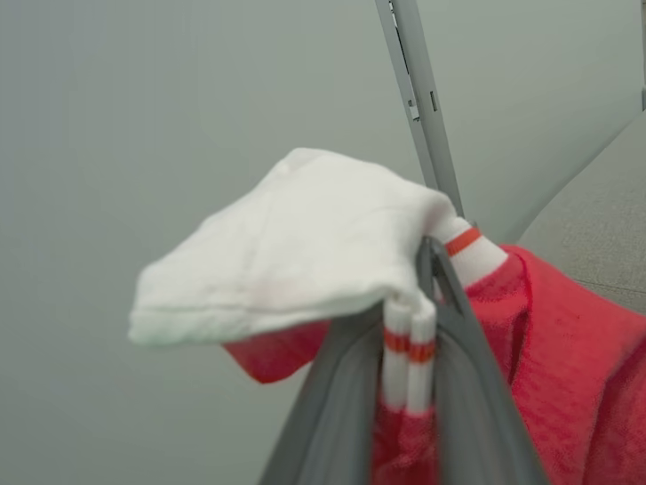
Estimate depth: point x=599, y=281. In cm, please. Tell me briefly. The depth is 41.6 centimetres.
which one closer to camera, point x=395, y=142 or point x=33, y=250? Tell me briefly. Pretty sure it's point x=33, y=250.
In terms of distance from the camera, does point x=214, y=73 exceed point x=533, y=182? no
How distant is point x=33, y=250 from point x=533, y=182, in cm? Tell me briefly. 92.1 centimetres
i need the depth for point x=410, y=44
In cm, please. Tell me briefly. Maybe 69.6 centimetres.
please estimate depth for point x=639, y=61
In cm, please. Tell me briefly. 116.0 centimetres or so.
